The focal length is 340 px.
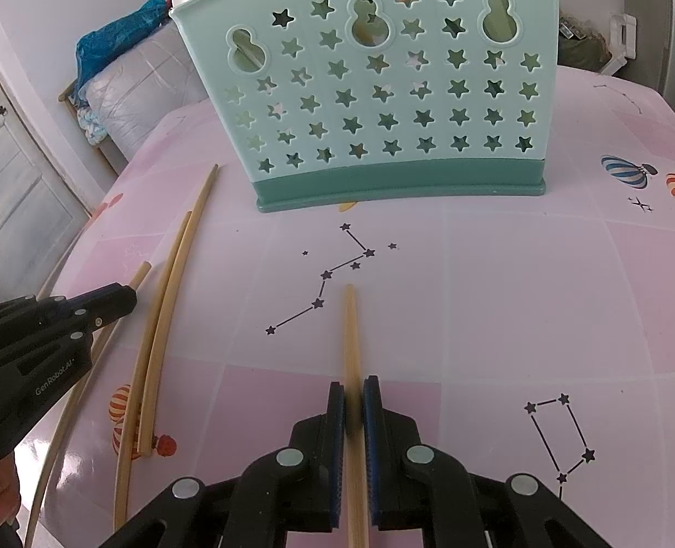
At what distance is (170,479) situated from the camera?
0.117 metres

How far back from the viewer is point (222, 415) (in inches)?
5.25

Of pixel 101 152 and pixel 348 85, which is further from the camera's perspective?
pixel 101 152

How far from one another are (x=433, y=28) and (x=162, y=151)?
0.360 m

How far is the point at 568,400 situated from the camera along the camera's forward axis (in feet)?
0.334

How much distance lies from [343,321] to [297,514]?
0.097m

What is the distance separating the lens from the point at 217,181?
0.863ft

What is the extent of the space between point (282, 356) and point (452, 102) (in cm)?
14.7

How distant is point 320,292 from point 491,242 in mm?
90

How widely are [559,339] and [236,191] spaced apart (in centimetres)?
23.0

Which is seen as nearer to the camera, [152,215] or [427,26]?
[427,26]

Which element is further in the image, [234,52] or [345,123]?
[345,123]

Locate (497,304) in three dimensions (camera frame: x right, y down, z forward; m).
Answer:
(0.070, 0.012, 0.137)

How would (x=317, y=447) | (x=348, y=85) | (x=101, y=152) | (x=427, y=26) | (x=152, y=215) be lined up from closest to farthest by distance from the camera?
(x=317, y=447) → (x=427, y=26) → (x=348, y=85) → (x=152, y=215) → (x=101, y=152)

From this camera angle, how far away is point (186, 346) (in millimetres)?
162

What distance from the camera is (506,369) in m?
0.118

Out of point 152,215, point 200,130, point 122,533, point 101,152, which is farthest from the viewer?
point 101,152

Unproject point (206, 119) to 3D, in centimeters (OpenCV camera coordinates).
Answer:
(-17.1, -20.5, 38.6)

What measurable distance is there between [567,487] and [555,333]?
0.214ft

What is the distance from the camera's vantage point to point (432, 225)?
0.576ft

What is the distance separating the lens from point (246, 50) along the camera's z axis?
0.439 feet

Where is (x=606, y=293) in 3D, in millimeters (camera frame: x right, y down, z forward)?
(129, 6, 124)

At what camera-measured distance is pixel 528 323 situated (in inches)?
5.00
